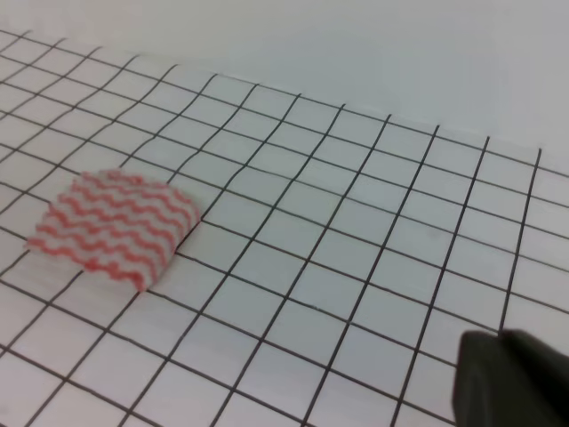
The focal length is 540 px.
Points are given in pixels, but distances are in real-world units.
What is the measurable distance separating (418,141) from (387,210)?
99 millimetres

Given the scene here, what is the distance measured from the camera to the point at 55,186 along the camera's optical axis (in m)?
0.45

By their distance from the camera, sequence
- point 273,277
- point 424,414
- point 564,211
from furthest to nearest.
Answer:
point 564,211 → point 273,277 → point 424,414

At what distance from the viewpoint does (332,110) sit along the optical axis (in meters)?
0.54

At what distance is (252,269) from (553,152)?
0.31 meters

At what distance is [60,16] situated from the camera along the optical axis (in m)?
0.60

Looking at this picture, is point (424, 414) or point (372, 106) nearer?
point (424, 414)

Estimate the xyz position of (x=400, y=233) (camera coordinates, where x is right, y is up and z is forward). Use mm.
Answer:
(99, -3, 429)

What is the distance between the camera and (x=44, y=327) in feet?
1.16

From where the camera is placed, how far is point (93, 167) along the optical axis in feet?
1.54

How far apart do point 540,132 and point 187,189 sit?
32.0cm

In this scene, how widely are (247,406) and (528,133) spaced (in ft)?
1.17

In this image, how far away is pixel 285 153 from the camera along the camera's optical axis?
49.2 cm

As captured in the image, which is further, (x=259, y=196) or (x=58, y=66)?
(x=58, y=66)

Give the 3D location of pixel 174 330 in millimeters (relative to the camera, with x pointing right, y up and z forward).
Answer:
(-66, -66, 356)

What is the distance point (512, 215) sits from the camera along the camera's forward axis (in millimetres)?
447

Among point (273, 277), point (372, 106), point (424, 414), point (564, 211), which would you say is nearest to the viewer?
point (424, 414)

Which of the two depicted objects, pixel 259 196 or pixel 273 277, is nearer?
pixel 273 277

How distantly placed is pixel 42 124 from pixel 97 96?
0.209 ft

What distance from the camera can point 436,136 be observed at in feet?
1.68

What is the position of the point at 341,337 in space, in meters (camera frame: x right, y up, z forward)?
(0.044, -0.072, 0.361)

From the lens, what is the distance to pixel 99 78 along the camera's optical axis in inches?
22.05

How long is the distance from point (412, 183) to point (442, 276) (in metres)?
0.10
